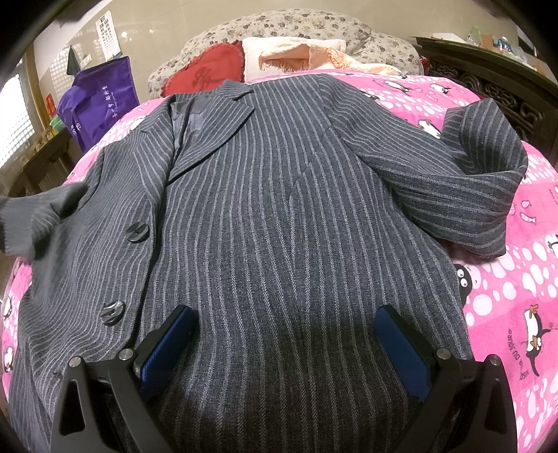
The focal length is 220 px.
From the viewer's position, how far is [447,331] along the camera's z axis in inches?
3.05

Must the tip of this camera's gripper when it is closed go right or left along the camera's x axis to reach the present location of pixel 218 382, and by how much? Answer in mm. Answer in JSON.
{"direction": "left", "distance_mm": 29}

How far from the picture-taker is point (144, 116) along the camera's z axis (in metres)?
0.304

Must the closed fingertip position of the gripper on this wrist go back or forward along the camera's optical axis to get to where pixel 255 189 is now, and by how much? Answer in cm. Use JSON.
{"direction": "forward", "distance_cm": 2.9}

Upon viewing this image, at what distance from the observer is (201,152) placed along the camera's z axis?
0.691 feet

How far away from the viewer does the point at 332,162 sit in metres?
0.159

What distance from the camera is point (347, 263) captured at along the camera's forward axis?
0.117m

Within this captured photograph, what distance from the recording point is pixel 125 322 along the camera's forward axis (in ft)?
0.330

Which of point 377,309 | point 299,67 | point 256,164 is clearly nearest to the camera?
point 377,309

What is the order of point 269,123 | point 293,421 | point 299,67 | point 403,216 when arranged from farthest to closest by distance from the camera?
point 299,67, point 269,123, point 403,216, point 293,421

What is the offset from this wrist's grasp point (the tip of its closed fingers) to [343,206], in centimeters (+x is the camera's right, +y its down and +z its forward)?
(4.0, -6.3, 0.6)

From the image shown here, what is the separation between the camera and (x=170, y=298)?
0.112m

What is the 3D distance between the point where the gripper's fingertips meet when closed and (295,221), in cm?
5.4

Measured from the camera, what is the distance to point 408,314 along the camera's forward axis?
0.304 feet

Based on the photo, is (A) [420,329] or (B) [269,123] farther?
(B) [269,123]

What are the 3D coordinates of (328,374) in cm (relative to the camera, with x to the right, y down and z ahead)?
(2.1, 5.7, 8.2)

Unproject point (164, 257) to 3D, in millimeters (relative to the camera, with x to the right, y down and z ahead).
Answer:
(-79, 8, 130)

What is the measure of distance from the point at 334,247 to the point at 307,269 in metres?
0.021

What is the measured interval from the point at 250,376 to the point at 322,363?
0.108 ft

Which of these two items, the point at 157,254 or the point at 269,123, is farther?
the point at 269,123

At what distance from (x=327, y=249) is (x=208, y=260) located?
71mm

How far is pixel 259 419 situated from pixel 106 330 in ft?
0.355

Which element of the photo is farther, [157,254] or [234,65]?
[234,65]

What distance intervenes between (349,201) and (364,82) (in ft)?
0.970

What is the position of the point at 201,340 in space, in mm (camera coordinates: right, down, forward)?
(-40, 48, 98)

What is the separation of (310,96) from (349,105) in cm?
4.9

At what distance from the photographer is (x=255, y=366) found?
0.088m
